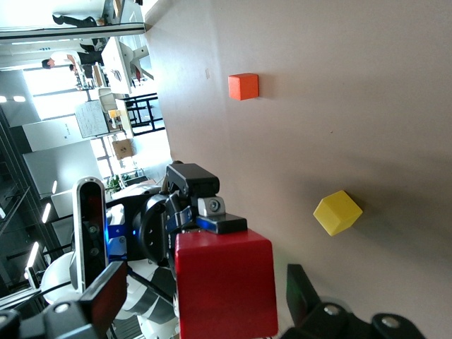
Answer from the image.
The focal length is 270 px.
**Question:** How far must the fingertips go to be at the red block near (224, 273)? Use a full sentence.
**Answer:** Right now, the red block near (224, 273) is 18 mm from the gripper tips.

